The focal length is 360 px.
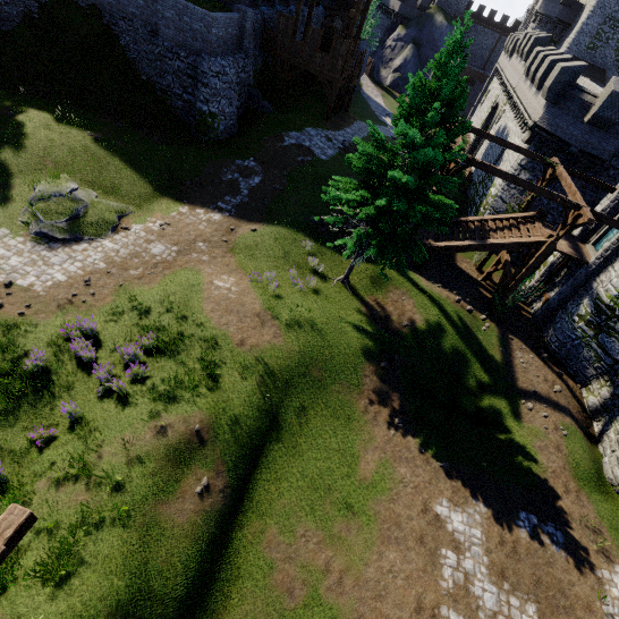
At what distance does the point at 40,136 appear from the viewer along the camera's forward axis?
807 inches

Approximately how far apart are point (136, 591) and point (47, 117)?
24055mm

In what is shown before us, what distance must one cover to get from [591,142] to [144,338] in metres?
26.5

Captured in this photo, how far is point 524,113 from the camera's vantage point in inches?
1039

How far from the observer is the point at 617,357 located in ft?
55.7

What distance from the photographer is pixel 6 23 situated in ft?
78.0

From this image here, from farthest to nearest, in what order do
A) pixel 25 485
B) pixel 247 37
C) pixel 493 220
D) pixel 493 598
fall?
pixel 247 37 → pixel 493 220 → pixel 493 598 → pixel 25 485

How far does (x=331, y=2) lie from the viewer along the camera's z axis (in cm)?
3893

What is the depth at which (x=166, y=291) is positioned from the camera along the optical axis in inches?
620

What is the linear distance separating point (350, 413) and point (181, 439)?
252 inches

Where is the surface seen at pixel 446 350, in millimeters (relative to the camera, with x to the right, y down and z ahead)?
(6562, 1998, 17095)

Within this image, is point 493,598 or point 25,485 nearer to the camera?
point 25,485

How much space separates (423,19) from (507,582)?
221ft

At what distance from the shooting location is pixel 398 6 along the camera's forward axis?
54.8 metres

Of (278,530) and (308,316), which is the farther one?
(308,316)

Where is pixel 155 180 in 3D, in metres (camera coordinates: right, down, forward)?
(-8.61, -7.22, 20.87)

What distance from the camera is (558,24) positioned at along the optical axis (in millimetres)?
45973

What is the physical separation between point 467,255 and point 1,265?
2643 centimetres

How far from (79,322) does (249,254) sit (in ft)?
26.6

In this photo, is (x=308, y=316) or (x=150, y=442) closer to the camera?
(x=150, y=442)

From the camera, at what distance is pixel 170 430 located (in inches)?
424

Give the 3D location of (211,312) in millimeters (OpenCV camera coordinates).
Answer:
(-3969, 133, 14956)

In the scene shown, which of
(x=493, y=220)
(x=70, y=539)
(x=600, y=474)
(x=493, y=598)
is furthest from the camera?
(x=493, y=220)
